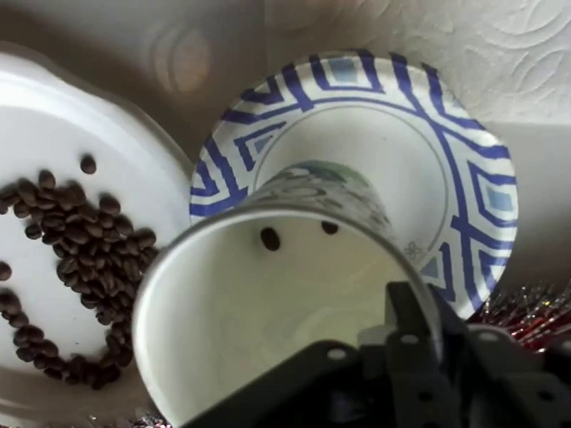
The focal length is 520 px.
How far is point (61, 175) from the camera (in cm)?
26.0
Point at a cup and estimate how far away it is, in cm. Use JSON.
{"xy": [264, 284], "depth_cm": 21.6}
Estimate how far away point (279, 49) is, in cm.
23.5
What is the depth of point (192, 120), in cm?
25.0
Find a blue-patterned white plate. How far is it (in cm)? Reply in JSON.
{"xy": [358, 110], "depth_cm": 24.0}
